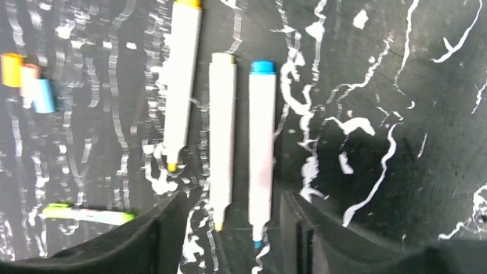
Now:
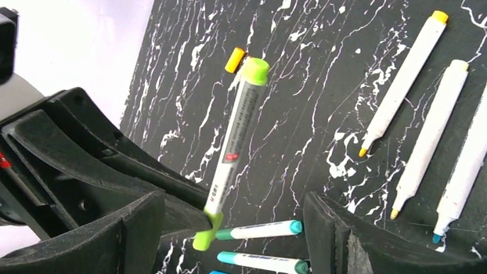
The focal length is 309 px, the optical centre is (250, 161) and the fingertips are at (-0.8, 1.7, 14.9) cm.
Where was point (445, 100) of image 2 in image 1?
[221, 101]
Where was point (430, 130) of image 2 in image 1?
[218, 136]
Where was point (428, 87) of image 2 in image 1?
[207, 83]
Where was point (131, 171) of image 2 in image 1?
out of view
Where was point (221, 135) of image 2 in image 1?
[44, 162]
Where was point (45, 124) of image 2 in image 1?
out of view
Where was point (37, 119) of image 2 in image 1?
out of view
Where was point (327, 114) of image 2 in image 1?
[128, 126]
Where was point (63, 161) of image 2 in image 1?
out of view
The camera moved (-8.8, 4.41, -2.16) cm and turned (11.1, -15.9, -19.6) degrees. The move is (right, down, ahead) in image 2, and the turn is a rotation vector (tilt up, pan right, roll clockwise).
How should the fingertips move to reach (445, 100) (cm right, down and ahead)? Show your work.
Match in image 1: (221, 101)
Lens distortion: small
With the camera's turn undone = (221, 101) rotated by (-11.1, 15.9, 19.6) degrees = (318, 169)
Disparity in x = 318 - 445 = -127 px
Pixels from centre = 318 - 250 = 68 px
Depth = (focal length × move right - pixels from centre × move ahead) / disparity = (309 × (-8.8) - 68 × (-2.16)) / (-127) = (-2719.2 - (-146.88)) / (-127) = -2572.32 / (-127) = 20.3 cm
Right of the camera ≈ 13.0 cm
Down from the camera ≈ -4.1 cm
From the fingertips = (right, down, depth) - fingertips = (13.0, -4.1, 20.3) - (-0.8, 1.7, 14.9) = (13.8, -5.8, 5.4) cm
Between the fingers? no
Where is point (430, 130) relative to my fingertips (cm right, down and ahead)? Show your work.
Match in image 1: (218, 136)
Lens distortion: small
With the camera's turn undone = (218, 136) rotated by (-11.1, 15.9, 19.6) degrees = (303, 201)
Disparity in x = 303 - 430 = -127 px
Pixels from centre = 303 - 250 = 53 px
Depth = (focal length × move right - pixels from centre × move ahead) / disparity = (309 × (-8.8) - 53 × (-2.16)) / (-127) = (-2719.2 - (-114.48)) / (-127) = -2604.72 / (-127) = 20.5 cm
Right of the camera = (x - centre x) × depth / focal length = (430 - 250) × 20.5 / 309 = 11.9 cm
Down from the camera = (y - centre y) × depth / focal length = (130 - 161) × 20.5 / 309 = -2.1 cm
From the fingertips = (right, down, depth) - fingertips = (11.9, -2.1, 20.5) - (-0.8, 1.7, 14.9) = (12.7, -3.8, 5.6) cm
Between the fingers? no
